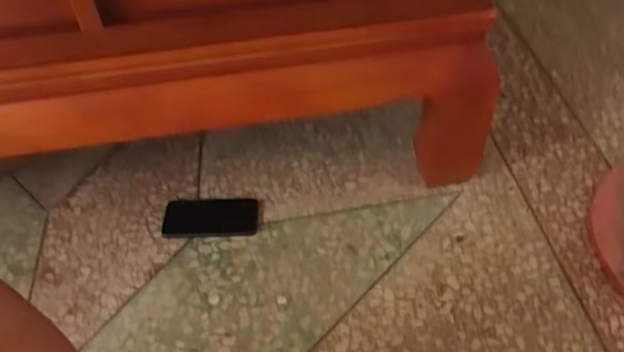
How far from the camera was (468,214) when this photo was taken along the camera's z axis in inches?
38.72

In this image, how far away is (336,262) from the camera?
924 millimetres

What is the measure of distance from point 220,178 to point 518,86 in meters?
0.642

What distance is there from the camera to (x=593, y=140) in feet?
3.579

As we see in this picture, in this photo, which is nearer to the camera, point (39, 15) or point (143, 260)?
point (39, 15)

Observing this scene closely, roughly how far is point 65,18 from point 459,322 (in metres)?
0.677

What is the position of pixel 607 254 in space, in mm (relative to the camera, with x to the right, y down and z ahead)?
(465, 123, 906)

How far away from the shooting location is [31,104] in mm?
796

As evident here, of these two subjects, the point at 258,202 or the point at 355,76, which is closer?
the point at 355,76

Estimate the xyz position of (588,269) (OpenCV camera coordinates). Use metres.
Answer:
(0.431, 0.145, 0.899)

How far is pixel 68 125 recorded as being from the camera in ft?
2.705

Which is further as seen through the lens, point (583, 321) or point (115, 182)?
point (115, 182)

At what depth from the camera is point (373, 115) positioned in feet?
3.806

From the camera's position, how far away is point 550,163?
104.8 cm

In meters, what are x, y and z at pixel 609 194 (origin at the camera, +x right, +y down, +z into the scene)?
(0.501, 0.032, 0.969)

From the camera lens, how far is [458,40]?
0.791 meters

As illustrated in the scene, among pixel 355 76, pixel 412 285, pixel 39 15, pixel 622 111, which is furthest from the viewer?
pixel 622 111

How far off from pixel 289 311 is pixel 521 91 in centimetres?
67.5

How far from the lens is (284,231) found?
3.232ft

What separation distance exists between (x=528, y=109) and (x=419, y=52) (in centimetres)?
45.0

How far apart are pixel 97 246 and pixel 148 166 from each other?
192 mm

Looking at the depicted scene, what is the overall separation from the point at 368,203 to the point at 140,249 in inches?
15.56

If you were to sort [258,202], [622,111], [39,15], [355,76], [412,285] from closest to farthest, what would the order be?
[39,15] < [355,76] < [412,285] < [258,202] < [622,111]
